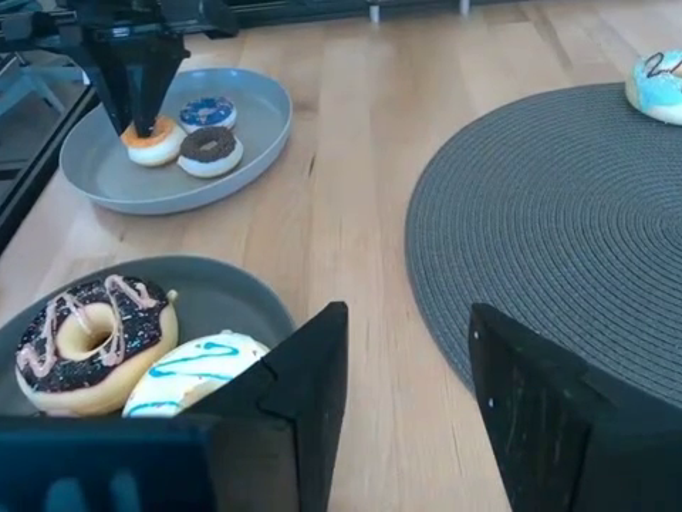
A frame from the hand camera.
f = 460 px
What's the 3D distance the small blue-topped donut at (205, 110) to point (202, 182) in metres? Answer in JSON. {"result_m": 0.079}
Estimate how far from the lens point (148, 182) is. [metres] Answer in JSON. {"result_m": 0.380}
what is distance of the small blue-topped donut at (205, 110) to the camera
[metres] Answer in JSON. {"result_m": 0.409}
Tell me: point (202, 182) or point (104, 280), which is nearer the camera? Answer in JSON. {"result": "point (104, 280)"}
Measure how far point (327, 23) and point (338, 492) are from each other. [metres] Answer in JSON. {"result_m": 0.519}
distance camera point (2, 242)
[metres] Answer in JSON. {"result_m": 0.358}
